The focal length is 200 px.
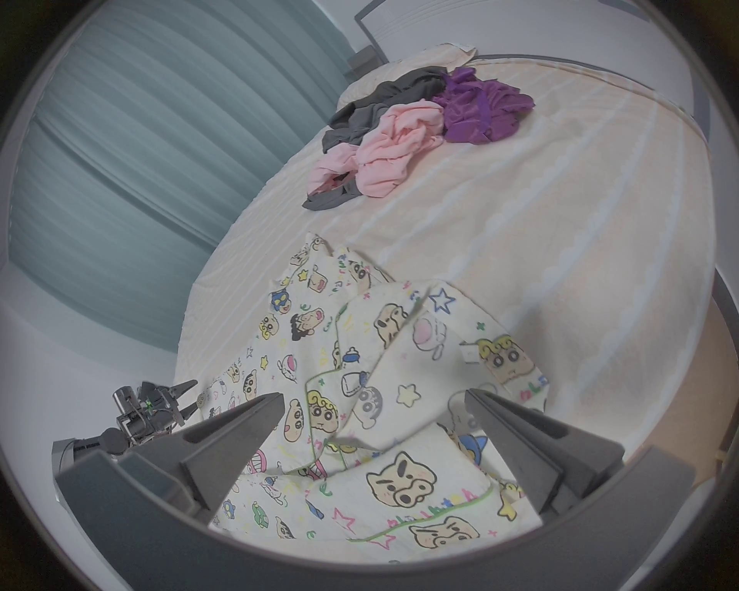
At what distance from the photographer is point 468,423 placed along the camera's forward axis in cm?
13.2

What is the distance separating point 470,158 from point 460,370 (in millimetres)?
292

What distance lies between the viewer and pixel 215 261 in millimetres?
895

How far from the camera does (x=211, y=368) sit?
0.433 meters

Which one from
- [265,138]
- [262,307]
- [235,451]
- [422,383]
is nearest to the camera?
[235,451]

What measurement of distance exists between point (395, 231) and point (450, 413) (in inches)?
8.66

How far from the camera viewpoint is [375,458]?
12.6 cm

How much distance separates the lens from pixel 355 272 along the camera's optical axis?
0.240 metres

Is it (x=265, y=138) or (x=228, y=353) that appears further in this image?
(x=265, y=138)

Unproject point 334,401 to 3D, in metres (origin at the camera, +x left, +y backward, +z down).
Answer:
(0.037, -0.195, 0.112)

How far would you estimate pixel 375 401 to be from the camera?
0.185 metres

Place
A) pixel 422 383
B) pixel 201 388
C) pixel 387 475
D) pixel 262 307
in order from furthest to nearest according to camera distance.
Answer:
pixel 201 388 > pixel 262 307 > pixel 422 383 > pixel 387 475

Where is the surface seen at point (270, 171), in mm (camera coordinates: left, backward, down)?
(688, -1170, -873)

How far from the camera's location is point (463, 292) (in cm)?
17.8

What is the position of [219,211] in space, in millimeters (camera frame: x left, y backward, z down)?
(1086, -1170, -614)

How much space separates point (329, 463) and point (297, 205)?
0.567 m

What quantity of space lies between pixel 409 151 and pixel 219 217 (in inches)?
60.15

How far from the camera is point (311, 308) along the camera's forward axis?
28.0 cm

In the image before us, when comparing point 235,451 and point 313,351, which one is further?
point 313,351

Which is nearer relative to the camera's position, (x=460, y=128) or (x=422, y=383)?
(x=422, y=383)

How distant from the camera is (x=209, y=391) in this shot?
382 millimetres

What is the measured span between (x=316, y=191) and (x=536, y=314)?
435 mm

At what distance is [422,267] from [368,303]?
0.072 m
